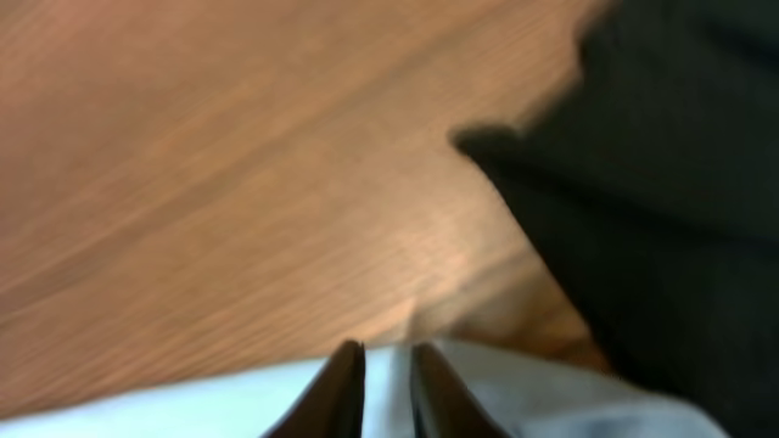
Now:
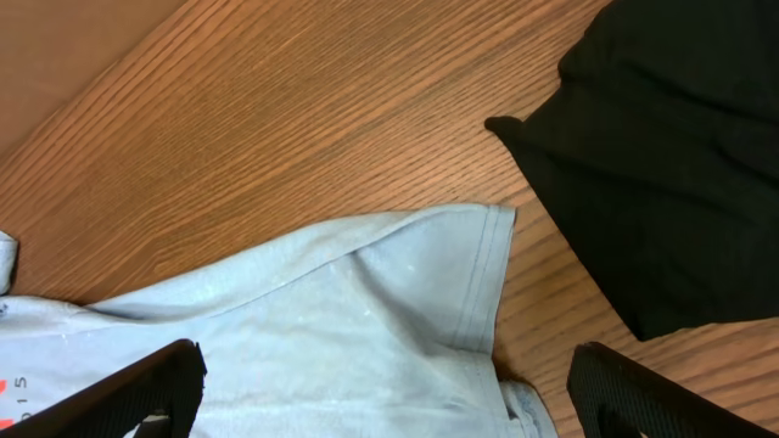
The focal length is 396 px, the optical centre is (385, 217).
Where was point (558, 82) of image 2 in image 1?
[570, 64]
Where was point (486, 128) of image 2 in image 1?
[451, 146]
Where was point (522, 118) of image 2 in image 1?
[515, 123]
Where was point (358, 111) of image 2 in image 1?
[253, 126]
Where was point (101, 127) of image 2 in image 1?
out of view
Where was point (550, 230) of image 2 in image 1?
[577, 330]
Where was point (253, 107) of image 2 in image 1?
[108, 125]
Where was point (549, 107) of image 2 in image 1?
[561, 106]
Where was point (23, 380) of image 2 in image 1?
out of view
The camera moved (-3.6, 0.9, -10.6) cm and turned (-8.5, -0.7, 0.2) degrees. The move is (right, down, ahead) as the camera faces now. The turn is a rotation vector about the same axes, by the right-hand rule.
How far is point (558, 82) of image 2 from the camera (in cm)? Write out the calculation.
Match in image 1: (570, 64)
Lens distortion: small
Corrected for the turn = (570, 64) rotated by (8.5, 0.7, -0.2) degrees = (589, -10)
Disparity in y = -10 - 82 = -92 px
Pixels from centre = -10 - 217 = -227 px
Depth = (focal length × move down - pixels from centre × move ahead) / disparity = (396 × 0.9 - (-227) × (-10.6)) / (-92) = (356.4 - 2406.2) / (-92) = -2049.8 / (-92) = 22.3 cm
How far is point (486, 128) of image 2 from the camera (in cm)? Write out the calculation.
Match in image 1: (451, 146)
Lens distortion: small
Corrected for the turn = (451, 146) rotated by (8.5, 0.7, -0.2) degrees = (458, 83)
Disparity in y = 83 - 128 = -45 px
Pixels from centre = 83 - 217 = -134 px
Depth = (focal length × move down - pixels from centre × move ahead) / disparity = (396 × 0.9 - (-134) × (-10.6)) / (-45) = (356.4 - 1420.4) / (-45) = -1064 / (-45) = 23.6 cm
